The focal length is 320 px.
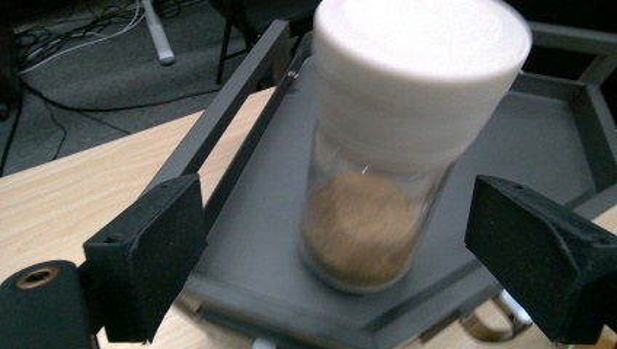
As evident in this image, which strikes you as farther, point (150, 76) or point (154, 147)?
point (150, 76)

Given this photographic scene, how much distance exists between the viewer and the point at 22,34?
195.4 centimetres

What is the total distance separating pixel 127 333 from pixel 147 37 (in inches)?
92.25

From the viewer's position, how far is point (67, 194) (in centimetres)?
37.2

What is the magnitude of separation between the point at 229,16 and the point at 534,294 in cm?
151.0

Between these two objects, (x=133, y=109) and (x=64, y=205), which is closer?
(x=64, y=205)

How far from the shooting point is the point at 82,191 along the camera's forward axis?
375 millimetres

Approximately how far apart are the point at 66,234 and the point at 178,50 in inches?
72.53

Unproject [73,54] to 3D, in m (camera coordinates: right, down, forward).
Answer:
(-1.377, -0.706, 1.842)

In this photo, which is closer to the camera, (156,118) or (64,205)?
(64,205)

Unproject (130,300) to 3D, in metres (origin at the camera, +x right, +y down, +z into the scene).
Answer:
(-0.036, 0.026, 0.064)

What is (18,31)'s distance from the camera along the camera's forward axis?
6.530 ft

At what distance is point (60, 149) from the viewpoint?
136.8cm

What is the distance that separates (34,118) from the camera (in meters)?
1.49

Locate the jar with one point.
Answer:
(403,137)

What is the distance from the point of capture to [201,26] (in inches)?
82.33

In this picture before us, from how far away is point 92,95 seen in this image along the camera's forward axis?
1.61m

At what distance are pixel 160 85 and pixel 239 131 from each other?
4.880 ft
